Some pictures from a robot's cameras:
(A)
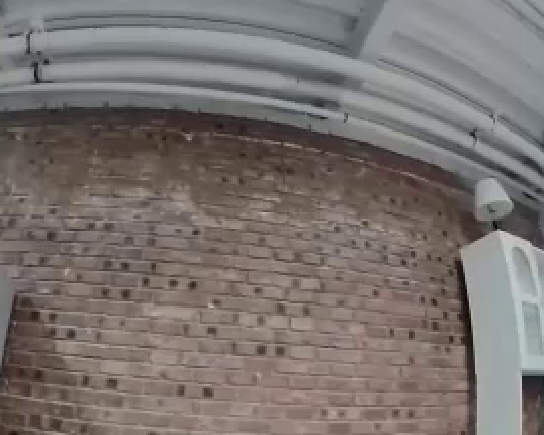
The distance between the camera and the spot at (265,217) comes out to 1.42 meters.
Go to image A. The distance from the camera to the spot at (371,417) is 1.10 meters.
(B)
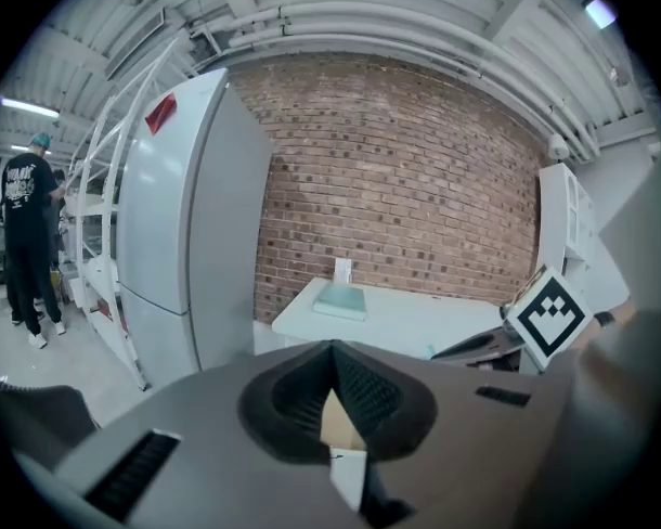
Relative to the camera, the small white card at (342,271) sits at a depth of 0.89 meters.
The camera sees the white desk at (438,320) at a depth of 0.56 meters.
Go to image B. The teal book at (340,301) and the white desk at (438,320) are 0.40 meters apart.
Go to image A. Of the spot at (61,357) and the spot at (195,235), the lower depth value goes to the spot at (61,357).
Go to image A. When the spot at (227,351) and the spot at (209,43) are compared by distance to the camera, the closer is the spot at (227,351).
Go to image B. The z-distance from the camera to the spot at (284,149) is 0.87 meters.
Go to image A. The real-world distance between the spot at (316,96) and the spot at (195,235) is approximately 0.91 meters.
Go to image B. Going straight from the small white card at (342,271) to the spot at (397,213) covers 0.46 meters.
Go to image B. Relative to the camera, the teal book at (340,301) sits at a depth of 0.54 meters.
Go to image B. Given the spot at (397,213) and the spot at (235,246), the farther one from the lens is the spot at (397,213).
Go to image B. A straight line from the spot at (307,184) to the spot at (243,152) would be 0.40 meters long.
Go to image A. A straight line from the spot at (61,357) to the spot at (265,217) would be 1.04 meters long.
